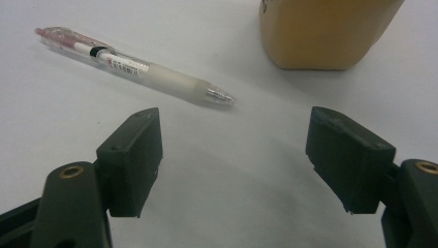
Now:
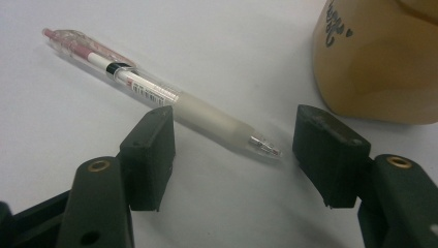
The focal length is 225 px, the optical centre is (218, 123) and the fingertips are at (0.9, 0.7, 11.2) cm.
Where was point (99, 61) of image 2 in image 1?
[83, 48]
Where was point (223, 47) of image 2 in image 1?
[186, 28]
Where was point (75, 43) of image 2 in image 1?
[63, 36]
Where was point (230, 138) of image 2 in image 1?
[192, 93]
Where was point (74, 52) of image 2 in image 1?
[63, 43]
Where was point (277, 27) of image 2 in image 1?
[231, 8]
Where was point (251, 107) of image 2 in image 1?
[213, 72]
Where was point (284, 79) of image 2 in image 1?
[239, 48]
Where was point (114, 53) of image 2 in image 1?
[95, 40]
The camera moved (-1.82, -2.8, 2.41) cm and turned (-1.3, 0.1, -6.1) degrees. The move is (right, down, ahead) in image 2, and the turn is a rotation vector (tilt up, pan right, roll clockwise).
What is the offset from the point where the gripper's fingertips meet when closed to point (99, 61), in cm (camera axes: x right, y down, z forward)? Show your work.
In image 1: (83, 48)
Lens distortion: small
Corrected for the turn = (83, 48) rotated by (1.3, -0.1, 6.1) degrees = (90, 28)
Disparity in y = 28 − 61 = -33 px
Pixels from centre = 28 − 123 = -95 px
Depth = (focal length × move down − pixels from centre × move ahead) / disparity = (225 × (-2.8) − (-95) × 2.41) / (-33) = (-630 − (-228.95)) / (-33) = -401.05 / (-33) = 12.2 cm
Right of the camera = (x − centre x) × depth / focal length = (99 − 218) × 12.2 / 225 = -6.5 cm
Down from the camera = (y − centre y) × depth / focal length = (61 − 123) × 12.2 / 225 = -3.4 cm
Offset = (right, down, depth) − fingertips = (-6.5, -3.4, 12.2) − (0.9, 0.7, 11.2) = (-7.4, -4.1, 1.0) cm
If I closed now, would that point be between the fingertips? no
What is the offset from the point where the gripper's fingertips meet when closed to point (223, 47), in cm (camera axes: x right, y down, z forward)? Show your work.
In image 1: (186, 28)
Lens distortion: small
Corrected for the turn = (186, 28) rotated by (1.3, -0.1, 6.1) degrees = (196, 19)
Disparity in y = 19 − 47 = -28 px
Pixels from centre = 19 − 123 = -104 px
Depth = (focal length × move down − pixels from centre × move ahead) / disparity = (225 × (-2.8) − (-104) × 2.41) / (-28) = (-630 − (-250.64)) / (-28) = -379.36 / (-28) = 13.5 cm
Right of the camera = (x − centre x) × depth / focal length = (223 − 218) × 13.5 / 225 = 0.3 cm
Down from the camera = (y − centre y) × depth / focal length = (47 − 123) × 13.5 / 225 = -4.6 cm
Offset = (right, down, depth) − fingertips = (0.3, -4.6, 13.5) − (0.9, 0.7, 11.2) = (-0.6, -5.3, 2.3) cm
If I closed now, would that point be between the fingertips? no
